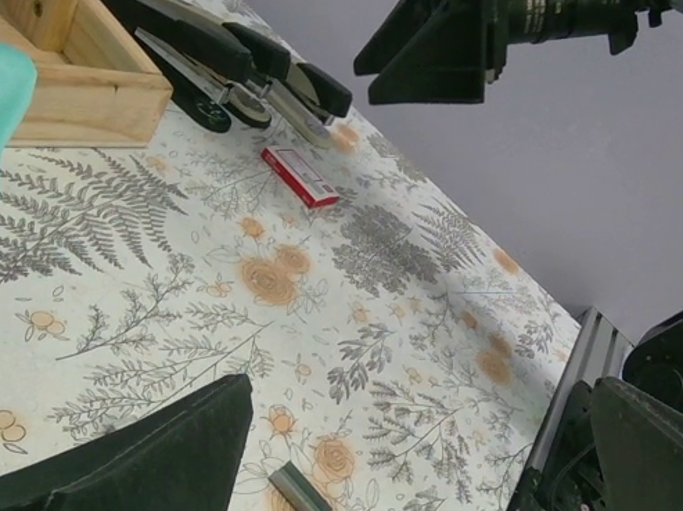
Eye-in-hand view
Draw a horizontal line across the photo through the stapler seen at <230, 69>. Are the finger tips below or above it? below
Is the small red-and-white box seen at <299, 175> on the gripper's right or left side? left
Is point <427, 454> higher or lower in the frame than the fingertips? lower
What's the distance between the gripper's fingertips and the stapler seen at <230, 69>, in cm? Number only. 43.5
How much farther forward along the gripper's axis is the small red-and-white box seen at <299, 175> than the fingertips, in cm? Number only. 35.6
